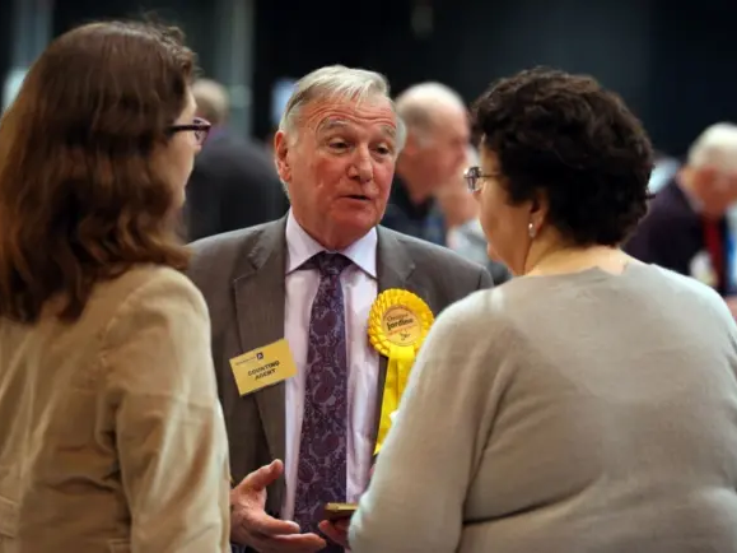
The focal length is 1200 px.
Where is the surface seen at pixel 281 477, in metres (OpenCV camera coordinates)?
(-0.17, 0.38, 2.29)

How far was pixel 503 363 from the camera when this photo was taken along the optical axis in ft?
5.75

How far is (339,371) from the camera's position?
236cm

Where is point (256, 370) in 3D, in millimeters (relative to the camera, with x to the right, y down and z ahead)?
(-217, 182, 2327)

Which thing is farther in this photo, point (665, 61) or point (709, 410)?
point (665, 61)

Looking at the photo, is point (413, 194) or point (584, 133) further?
point (413, 194)

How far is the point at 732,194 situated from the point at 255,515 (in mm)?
3913

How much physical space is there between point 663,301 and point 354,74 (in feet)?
3.06

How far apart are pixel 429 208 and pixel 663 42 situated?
20.6 ft

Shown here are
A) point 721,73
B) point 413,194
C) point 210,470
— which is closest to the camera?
point 210,470

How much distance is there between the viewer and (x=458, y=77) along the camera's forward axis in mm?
11147

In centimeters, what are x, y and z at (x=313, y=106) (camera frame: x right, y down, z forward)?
(-11, -35, 247)

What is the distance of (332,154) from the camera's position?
2.45m

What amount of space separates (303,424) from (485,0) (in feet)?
30.1

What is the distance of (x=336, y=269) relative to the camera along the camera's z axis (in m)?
2.46

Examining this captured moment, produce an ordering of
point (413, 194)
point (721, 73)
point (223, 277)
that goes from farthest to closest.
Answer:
point (721, 73) > point (413, 194) > point (223, 277)

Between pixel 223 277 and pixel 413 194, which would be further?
pixel 413 194

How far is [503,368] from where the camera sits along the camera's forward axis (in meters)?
1.75

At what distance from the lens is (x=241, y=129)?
10438 mm

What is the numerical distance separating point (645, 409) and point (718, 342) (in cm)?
19

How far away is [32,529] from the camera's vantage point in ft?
5.51

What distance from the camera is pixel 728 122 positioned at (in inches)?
412

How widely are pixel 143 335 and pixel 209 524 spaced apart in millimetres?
281
